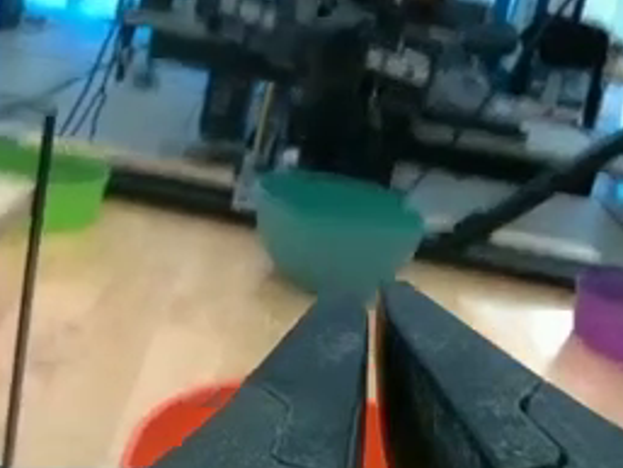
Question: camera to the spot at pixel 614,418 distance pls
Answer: 55.9 cm.

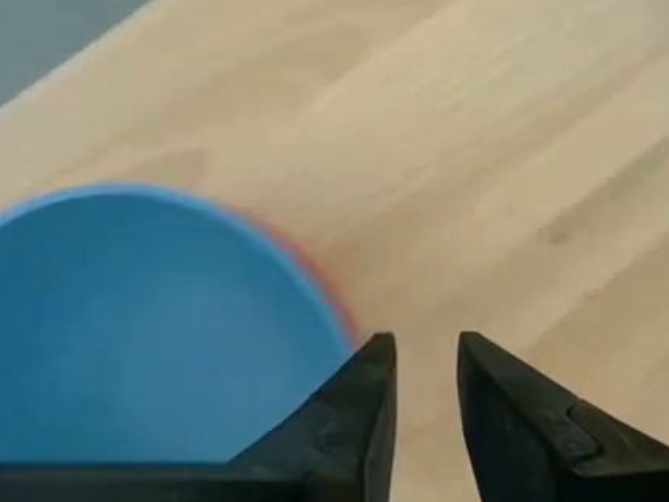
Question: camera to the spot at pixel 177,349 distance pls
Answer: 23.6 cm.

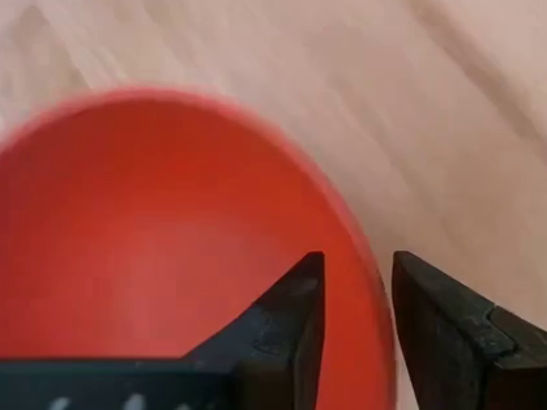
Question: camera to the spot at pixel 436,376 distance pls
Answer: 7.5 cm.

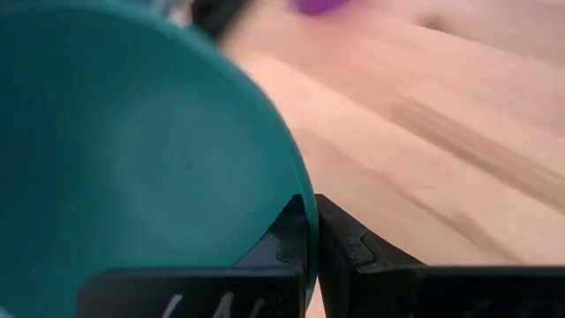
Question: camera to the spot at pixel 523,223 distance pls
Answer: 18.6 cm.

